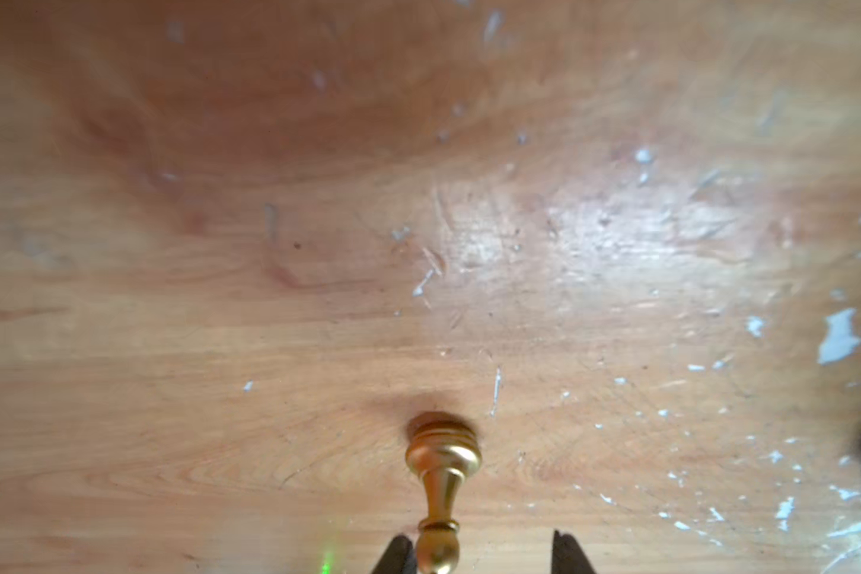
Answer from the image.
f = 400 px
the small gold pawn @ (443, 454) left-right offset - left by 0.011 m
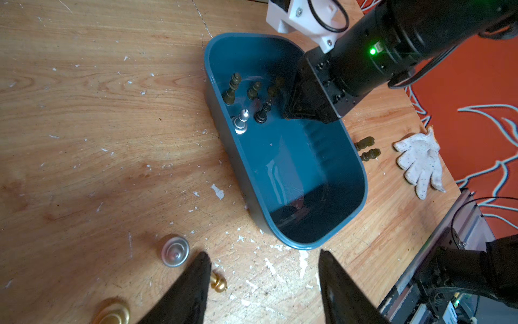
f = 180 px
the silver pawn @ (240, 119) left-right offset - left by 0.027 m
